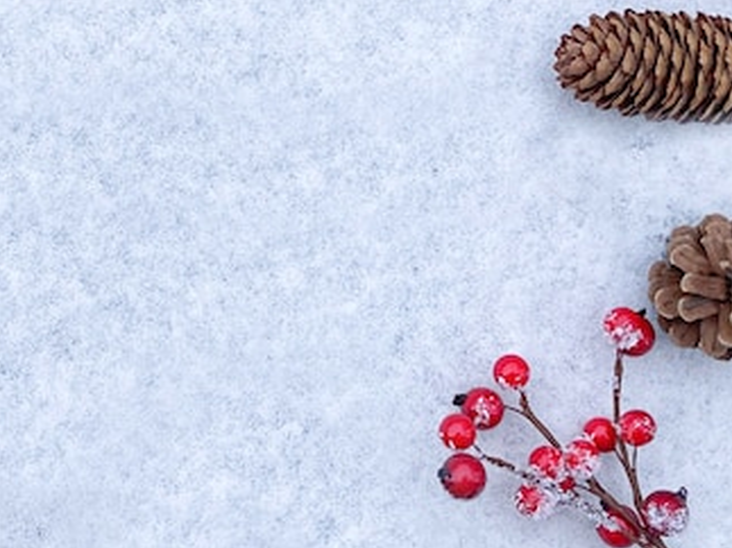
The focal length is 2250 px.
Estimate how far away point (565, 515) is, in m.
0.752
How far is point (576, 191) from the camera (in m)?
0.761
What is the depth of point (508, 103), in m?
0.762
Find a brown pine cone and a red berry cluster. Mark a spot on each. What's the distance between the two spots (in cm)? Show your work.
Brown pine cone: pixel (703, 286), depth ≈ 73.3 cm
Red berry cluster: pixel (574, 456), depth ≈ 73.2 cm
Offset in the image plane ≈ 7.0 cm
Depth offset = 73.3 - 73.2 = 0.1 cm
Total distance = √(offset in the image plane² + depth offset²) = √(7.0² + 0.1²) = 7.0 cm
